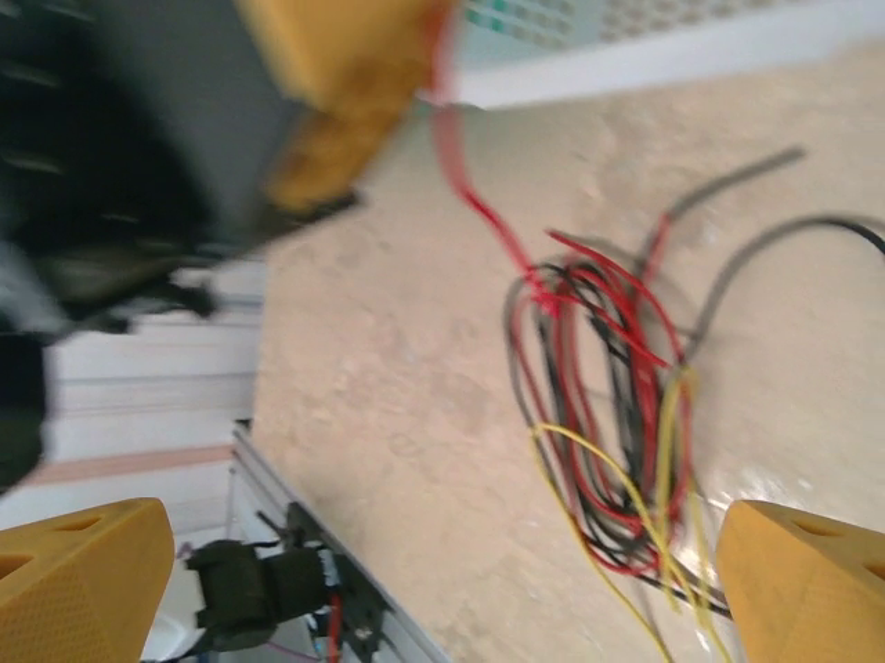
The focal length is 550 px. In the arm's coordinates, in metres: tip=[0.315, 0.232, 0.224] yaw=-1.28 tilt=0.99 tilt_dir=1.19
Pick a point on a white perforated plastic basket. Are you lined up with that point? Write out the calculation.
White perforated plastic basket: pixel (699, 35)
Where the gripper would land if lowered vertically: (829, 434)
Offset right in the image ≈ 0.002 m
Offset up in the image ≈ 0.129 m
Image right, in the arm's axes = (cos(yaw), sin(yaw)) = (cos(-1.28), sin(-1.28)) = (0.287, -0.958)
Image up, in the arm's axes = (-sin(yaw), cos(yaw)) = (0.958, 0.287)
Move = offset right × image right + offset up × image up = 0.002 × (0.287, -0.958) + 0.129 × (0.958, 0.287) = (0.124, 0.035) m
Goal = tip + move = (0.315, 0.232) + (0.124, 0.035) = (0.439, 0.267) m
Length of the move = √(0.124² + 0.035²) = 0.129 m
Lined up (within 0.02 m)? 0.129 ≥ 0.02, so no
